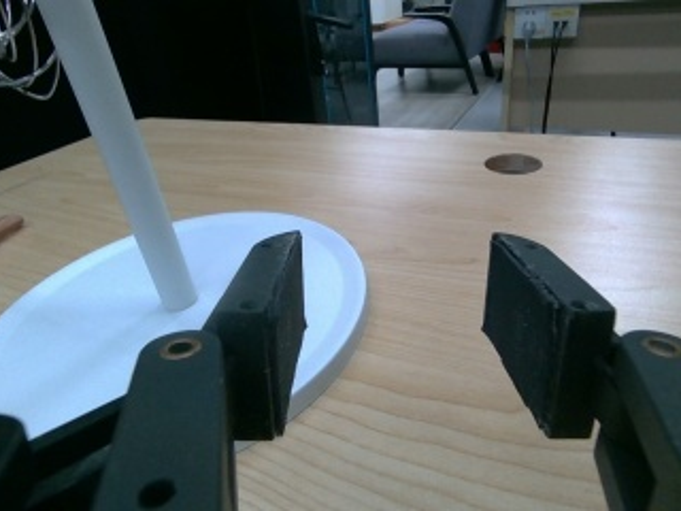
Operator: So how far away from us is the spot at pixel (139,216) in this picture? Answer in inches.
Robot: 9.0 in
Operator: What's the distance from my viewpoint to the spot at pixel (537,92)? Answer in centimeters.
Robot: 140.2 cm
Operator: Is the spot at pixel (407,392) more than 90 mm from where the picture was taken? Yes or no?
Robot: Yes
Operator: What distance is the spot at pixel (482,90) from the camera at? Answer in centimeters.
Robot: 314.6 cm
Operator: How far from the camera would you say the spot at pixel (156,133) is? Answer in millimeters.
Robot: 618 mm
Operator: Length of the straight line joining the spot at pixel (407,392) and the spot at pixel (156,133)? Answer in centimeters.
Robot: 54.2 cm
